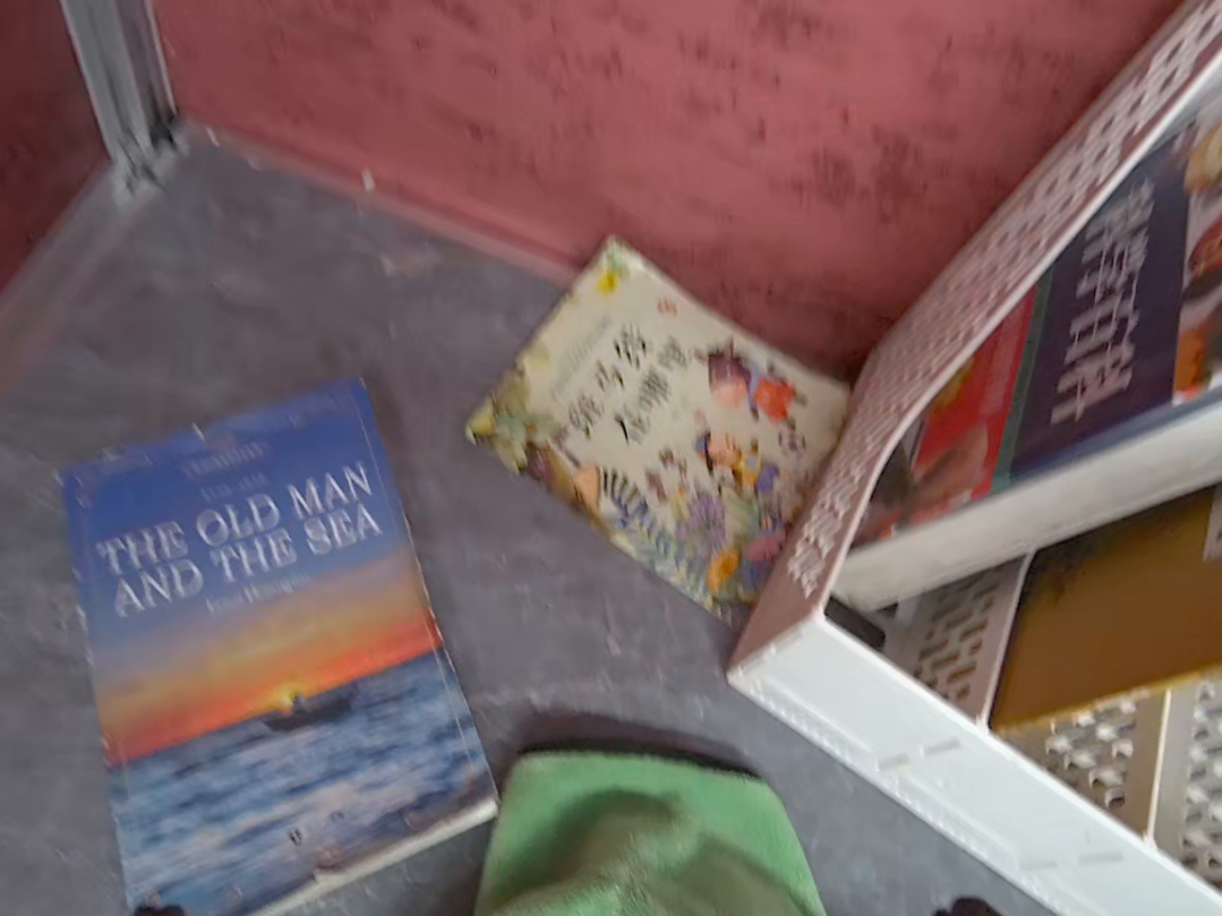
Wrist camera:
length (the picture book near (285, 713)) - 209 millimetres
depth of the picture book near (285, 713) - 334 millimetres
